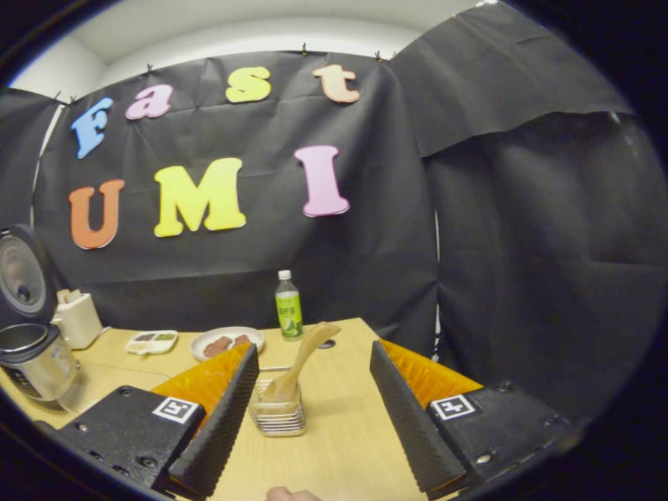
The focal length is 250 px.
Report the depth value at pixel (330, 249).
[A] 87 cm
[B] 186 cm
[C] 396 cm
[A]

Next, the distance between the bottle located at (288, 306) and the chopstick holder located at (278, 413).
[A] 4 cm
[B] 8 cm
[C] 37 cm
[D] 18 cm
[C]

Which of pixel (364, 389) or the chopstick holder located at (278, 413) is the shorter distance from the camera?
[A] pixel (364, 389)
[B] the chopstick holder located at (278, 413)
[B]

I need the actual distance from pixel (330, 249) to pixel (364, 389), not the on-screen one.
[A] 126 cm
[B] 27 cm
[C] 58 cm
[C]

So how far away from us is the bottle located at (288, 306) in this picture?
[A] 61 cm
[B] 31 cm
[A]

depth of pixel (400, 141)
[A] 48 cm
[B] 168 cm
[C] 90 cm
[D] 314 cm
[C]

